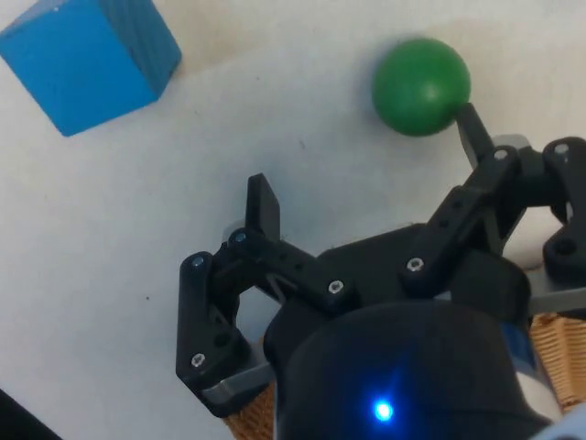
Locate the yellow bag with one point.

not in view

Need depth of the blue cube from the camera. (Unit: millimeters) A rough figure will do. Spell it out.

two hundred twenty-two millimetres

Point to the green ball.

(421,85)

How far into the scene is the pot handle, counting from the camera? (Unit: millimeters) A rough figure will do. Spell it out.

no pot handle in this image

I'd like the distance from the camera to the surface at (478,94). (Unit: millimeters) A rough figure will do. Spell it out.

two hundred seventy-six millimetres

